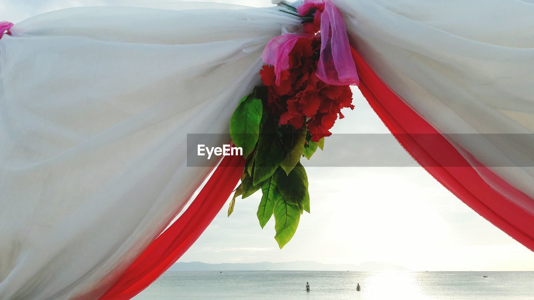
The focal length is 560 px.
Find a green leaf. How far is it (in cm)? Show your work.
Position in the image: (267, 153)
Edge pixels: (262, 181), (274, 120)
Apparent span = √((274 − 262)² + (181 − 120)²) = 62 px
Real span ≈ 14.1 cm
Distance from the camera = focal length × real span ÷ apparent span = 560 × 14.1 ÷ 62 = 127.4 cm
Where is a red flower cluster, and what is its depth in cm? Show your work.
Position in the image: (305, 91)
Edge pixels: (289, 53), (327, 136)
Apparent span = √((327 − 289)² + (136 − 53)²) = 91 px
Real span ≈ 19.9 cm
Distance from the camera = focal length × real span ÷ apparent span = 560 × 19.9 ÷ 91 = 122.5 cm
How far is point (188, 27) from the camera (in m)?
1.257
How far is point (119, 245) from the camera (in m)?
1.220
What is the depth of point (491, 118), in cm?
117.9
